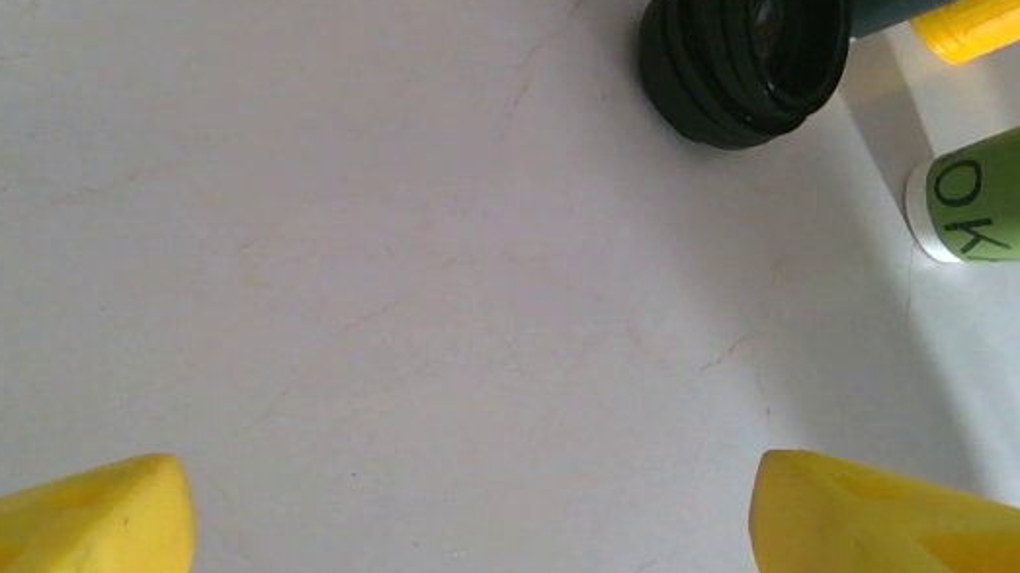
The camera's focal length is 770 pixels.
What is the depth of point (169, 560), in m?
0.088
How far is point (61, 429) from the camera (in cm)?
22.1
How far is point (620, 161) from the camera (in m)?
0.354
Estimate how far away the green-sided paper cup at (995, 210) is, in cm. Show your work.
Actual size ~ 6.8 cm
Endpoints: (992, 136), (997, 260)
Size in pixels = sqrt((997 - 992)**2 + (260 - 136)**2) = 124 px
Depth = focal length * actual size / size in pixels = 770 * 6.8 / 124 = 42.2 cm
